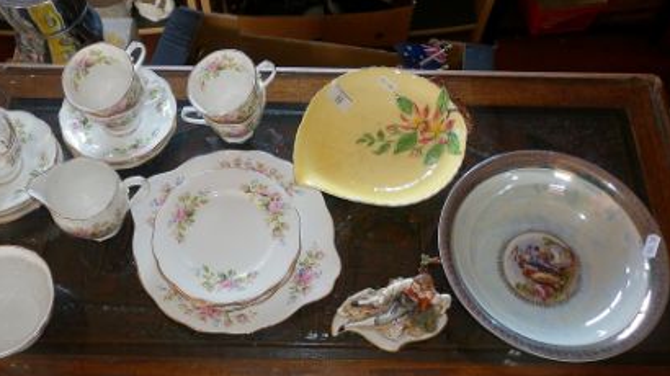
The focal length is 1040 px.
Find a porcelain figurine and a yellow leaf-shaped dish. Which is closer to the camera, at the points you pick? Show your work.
Porcelain figurine: at (396, 311), depth ≈ 110.4 cm
Yellow leaf-shaped dish: at (379, 138), depth ≈ 121.7 cm
Comparison: 110.4 < 121.7
Closer to the camera: porcelain figurine
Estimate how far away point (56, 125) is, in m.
1.263
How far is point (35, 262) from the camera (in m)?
1.145
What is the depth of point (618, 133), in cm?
124.7
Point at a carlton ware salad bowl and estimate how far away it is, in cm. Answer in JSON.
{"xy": [554, 255], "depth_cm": 115.5}
